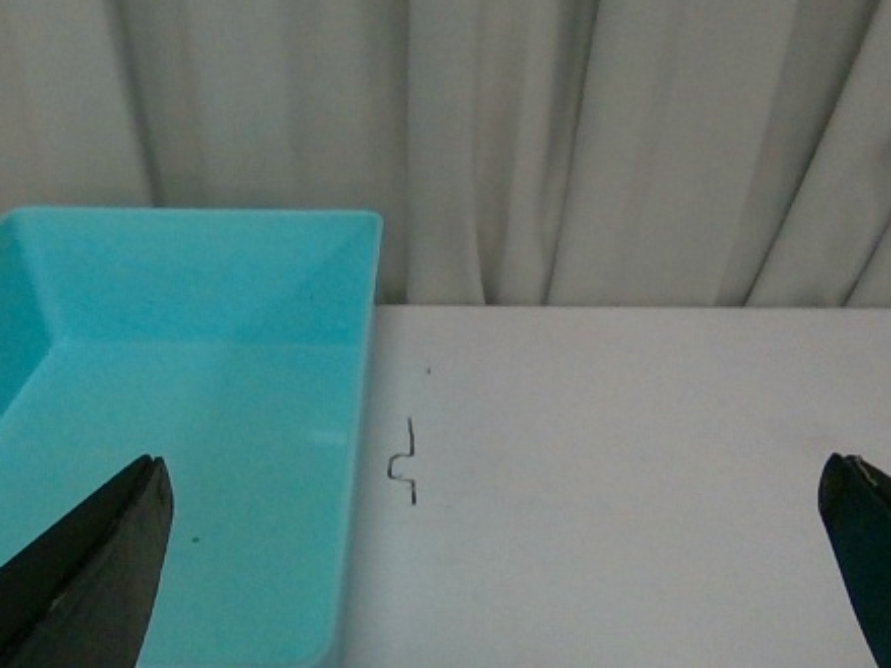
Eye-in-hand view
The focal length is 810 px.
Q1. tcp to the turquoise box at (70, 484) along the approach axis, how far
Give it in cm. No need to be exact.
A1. 26 cm

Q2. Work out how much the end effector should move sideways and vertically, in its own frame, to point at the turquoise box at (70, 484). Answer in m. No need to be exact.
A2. 0.20 m to the left, 0.25 m down

